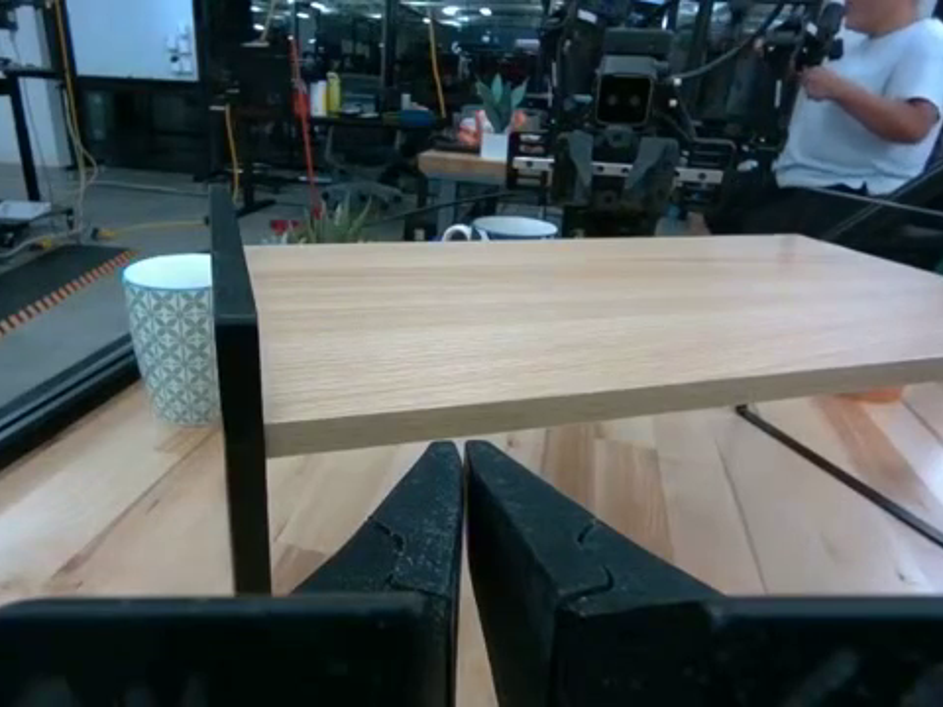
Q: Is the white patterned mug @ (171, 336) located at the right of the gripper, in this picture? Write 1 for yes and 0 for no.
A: 0
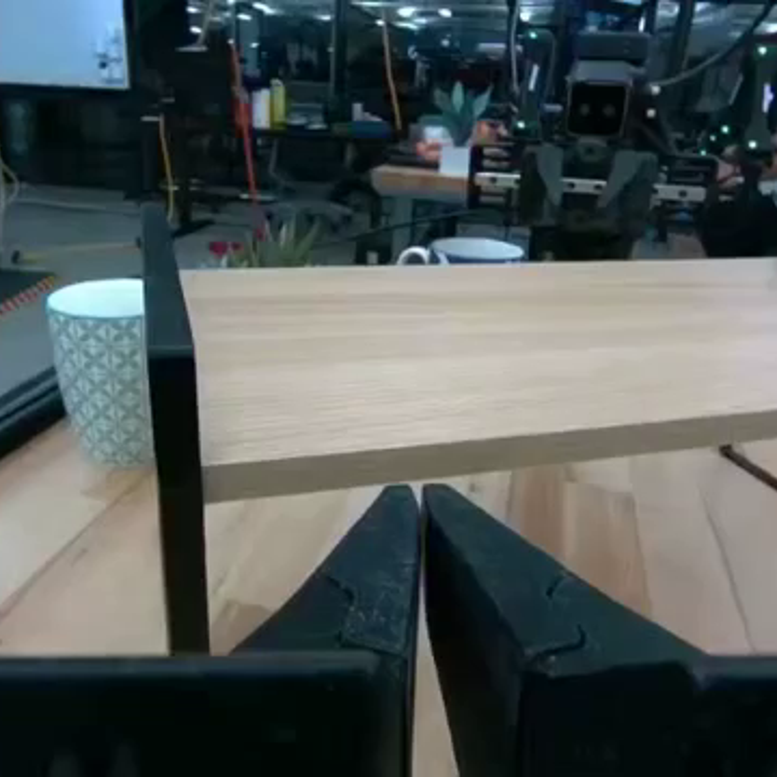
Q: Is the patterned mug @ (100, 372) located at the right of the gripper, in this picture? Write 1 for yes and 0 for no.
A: 0
